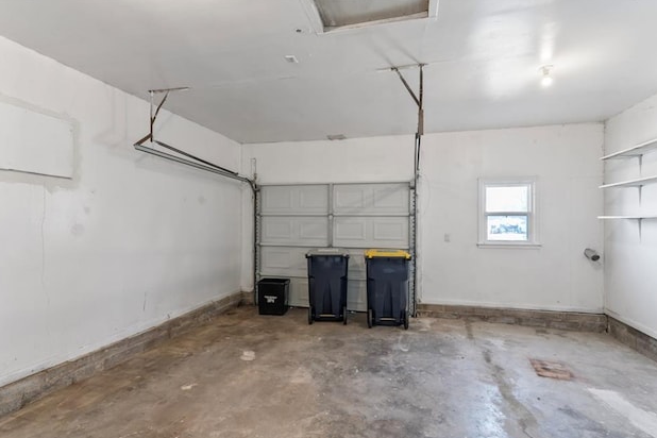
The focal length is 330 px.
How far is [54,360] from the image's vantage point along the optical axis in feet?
8.86

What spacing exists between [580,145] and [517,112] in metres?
1.23

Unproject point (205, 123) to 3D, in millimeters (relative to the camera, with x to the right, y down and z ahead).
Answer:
(-1680, -1300, 4514)

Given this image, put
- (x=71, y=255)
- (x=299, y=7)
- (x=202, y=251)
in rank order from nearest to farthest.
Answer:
(x=299, y=7)
(x=71, y=255)
(x=202, y=251)

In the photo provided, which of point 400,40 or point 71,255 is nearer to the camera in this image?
point 400,40

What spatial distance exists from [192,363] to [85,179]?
1994 millimetres

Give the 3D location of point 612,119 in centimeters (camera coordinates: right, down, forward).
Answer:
(358, -125, 411)

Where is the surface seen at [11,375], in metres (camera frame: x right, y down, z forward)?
(-2.31, 1.14, 2.40)

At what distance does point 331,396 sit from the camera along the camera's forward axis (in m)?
2.61

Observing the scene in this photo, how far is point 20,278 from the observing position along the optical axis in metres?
2.47

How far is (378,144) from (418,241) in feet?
5.33

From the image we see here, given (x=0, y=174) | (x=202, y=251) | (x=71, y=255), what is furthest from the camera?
(x=202, y=251)

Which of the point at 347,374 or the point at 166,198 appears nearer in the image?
the point at 347,374

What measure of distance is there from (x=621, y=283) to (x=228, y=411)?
4621 millimetres

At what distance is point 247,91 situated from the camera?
336 centimetres

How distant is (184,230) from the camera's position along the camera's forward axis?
4244 mm

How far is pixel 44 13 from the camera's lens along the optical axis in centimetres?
207

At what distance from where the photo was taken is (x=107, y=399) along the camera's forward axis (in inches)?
101

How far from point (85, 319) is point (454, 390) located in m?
3.27

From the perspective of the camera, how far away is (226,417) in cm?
233

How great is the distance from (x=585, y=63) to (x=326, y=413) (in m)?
3.45

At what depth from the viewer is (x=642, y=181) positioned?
10.9 feet

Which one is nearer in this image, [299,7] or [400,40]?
[299,7]
